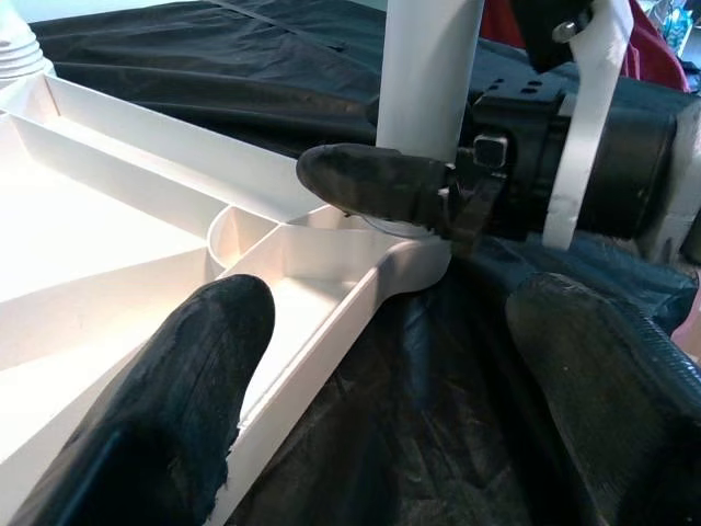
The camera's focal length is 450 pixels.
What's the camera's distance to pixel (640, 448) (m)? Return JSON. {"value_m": 0.062}
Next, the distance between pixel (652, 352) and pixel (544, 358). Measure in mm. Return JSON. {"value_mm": 23}
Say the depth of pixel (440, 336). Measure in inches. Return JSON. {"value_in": 8.1}
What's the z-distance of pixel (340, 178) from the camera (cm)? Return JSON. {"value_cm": 17.3}
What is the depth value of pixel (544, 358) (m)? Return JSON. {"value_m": 0.086}
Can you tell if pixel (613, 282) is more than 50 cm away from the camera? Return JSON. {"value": false}
